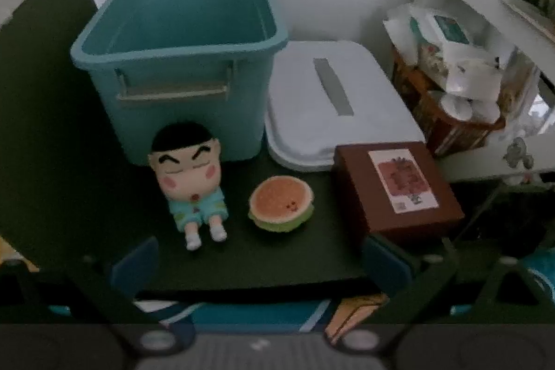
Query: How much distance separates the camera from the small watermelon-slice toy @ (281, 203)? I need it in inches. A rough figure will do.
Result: about 12 inches
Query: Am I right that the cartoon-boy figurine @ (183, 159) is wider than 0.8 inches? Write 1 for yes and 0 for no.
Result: 1
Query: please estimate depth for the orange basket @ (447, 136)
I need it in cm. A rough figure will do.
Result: about 42 centimeters
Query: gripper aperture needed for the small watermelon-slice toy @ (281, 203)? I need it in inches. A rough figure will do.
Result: about 2 inches
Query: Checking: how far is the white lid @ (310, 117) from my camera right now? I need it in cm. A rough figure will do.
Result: about 40 centimeters
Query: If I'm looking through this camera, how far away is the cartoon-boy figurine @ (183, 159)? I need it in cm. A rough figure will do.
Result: about 28 centimeters
